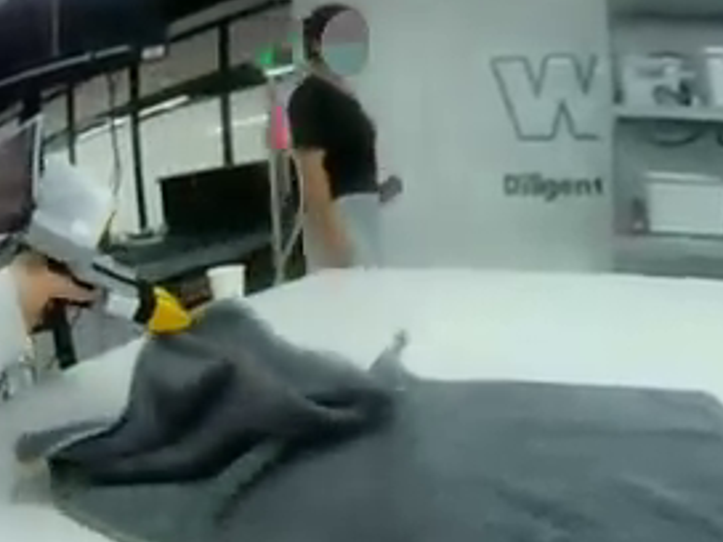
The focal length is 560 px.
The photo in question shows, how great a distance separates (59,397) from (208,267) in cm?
212.1

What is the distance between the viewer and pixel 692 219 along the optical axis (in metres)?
2.185

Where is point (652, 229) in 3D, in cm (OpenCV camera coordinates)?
(128.1, -22.2, 226.7)

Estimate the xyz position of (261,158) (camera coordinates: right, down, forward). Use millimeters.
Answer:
(-705, -808, 3884)

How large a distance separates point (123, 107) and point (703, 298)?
468.6 cm

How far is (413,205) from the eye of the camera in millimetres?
3051

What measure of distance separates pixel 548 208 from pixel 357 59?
1.312m

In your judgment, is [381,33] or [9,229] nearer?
[9,229]

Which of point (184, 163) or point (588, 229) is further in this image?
point (184, 163)

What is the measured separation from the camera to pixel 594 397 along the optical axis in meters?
0.507

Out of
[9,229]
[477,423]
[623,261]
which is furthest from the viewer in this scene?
[623,261]

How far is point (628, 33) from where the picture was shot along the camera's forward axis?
243.8 cm

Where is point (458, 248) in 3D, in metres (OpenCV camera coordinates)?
(0.524, -0.128, 3.030)

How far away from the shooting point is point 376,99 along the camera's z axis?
117.59 inches

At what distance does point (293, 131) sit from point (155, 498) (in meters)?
2.735

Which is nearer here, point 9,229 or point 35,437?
point 35,437

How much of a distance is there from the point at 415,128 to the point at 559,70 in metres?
0.822

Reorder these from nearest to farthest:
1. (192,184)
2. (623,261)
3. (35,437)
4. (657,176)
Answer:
(35,437)
(657,176)
(623,261)
(192,184)

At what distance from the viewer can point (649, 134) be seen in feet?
8.231

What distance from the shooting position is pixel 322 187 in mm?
2965

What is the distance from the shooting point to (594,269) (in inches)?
107.88

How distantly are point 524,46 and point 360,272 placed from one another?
1988 mm

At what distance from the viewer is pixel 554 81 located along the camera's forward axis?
8.818 feet
